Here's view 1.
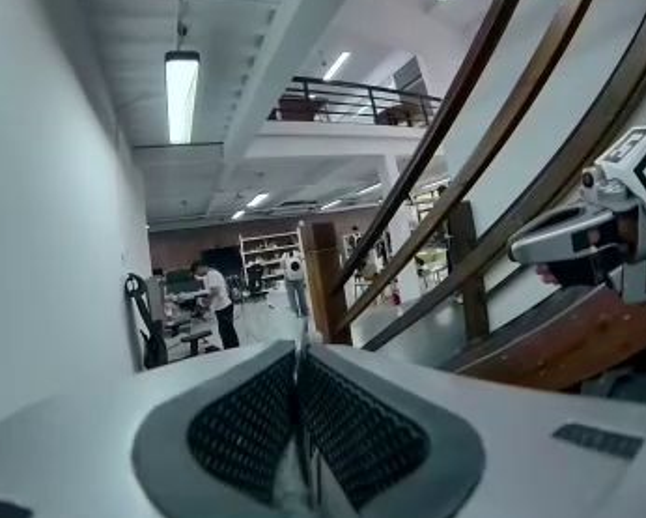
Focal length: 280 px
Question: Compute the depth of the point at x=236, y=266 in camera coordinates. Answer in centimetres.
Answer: Approx. 569 cm

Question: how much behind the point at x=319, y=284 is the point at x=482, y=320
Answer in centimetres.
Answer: Approx. 69 cm

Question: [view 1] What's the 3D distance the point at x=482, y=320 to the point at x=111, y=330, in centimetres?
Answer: Approx. 267 cm

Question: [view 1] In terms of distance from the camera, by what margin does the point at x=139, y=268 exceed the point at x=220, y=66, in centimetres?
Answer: Approx. 94 cm

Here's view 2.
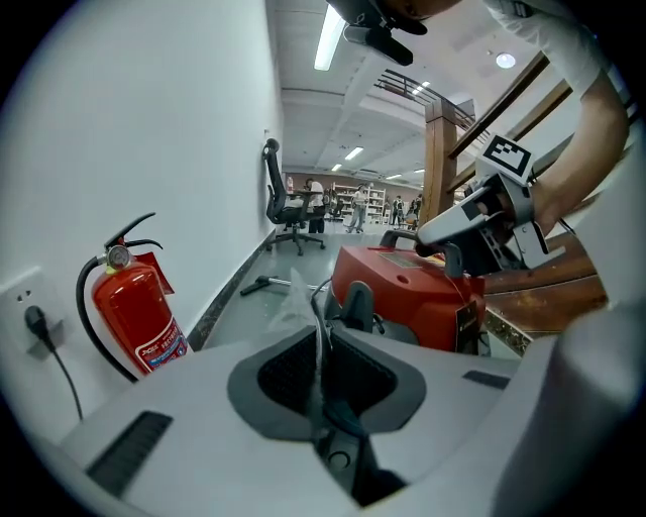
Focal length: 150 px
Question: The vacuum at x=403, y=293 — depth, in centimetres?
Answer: Approx. 12 cm

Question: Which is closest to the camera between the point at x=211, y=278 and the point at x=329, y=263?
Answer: The point at x=211, y=278

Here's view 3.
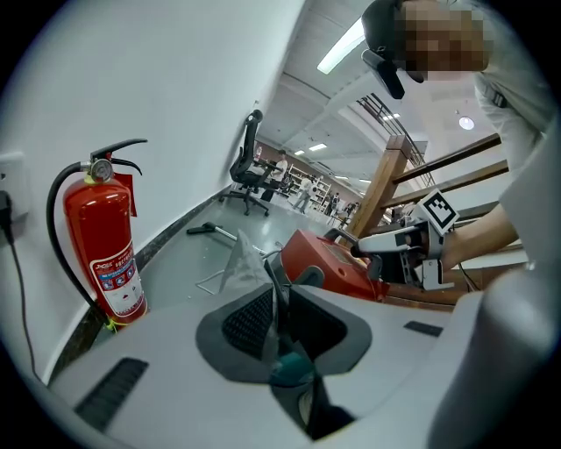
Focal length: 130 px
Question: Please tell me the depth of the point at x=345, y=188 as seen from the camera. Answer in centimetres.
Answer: Approx. 496 cm

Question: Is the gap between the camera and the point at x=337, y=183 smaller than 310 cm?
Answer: Nope

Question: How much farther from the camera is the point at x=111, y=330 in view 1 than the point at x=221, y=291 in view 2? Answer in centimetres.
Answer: 76 cm

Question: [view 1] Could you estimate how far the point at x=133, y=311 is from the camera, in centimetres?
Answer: Approx. 205 cm

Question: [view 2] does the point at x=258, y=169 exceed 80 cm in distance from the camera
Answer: Yep

